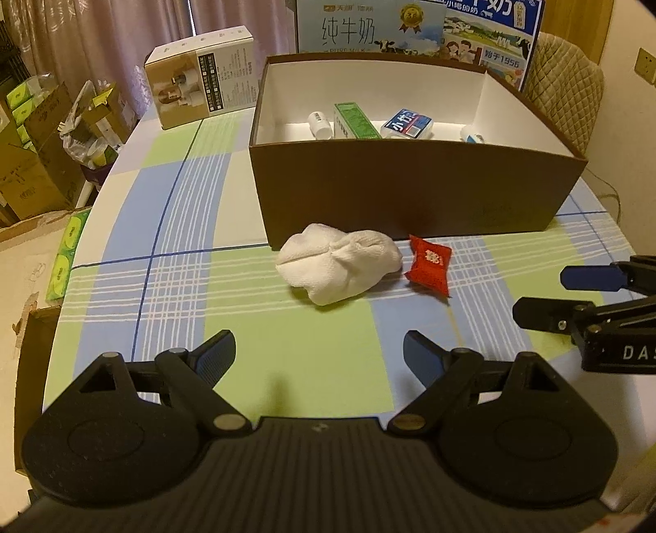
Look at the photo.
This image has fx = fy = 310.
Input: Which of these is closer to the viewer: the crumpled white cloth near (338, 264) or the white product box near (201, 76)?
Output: the crumpled white cloth
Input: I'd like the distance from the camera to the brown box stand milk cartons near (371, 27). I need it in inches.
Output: 15.7 inches
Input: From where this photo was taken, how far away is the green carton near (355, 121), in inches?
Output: 13.3 inches
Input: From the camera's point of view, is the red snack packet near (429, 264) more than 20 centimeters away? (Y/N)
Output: Y
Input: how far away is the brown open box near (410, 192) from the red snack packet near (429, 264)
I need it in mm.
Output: 65 millimeters
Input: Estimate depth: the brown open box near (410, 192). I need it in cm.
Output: 25.1 centimeters
